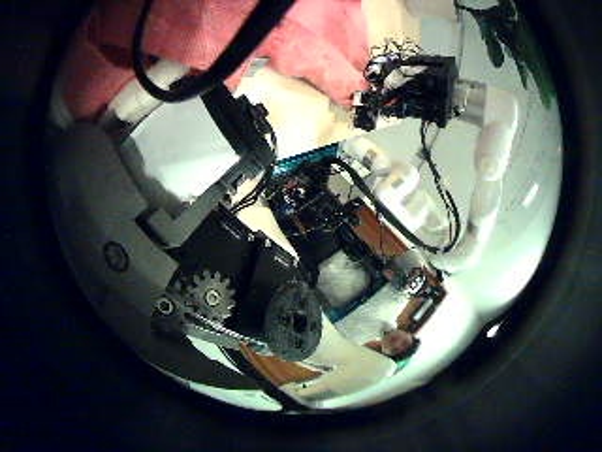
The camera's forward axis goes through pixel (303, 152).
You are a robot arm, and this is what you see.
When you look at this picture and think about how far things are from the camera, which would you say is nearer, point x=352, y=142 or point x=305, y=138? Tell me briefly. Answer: Point x=305, y=138, by the look of it.
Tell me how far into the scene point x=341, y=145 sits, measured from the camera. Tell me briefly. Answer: Depth: 58.7 cm.
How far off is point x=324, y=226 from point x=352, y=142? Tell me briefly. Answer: Straight line: 34.0 cm.
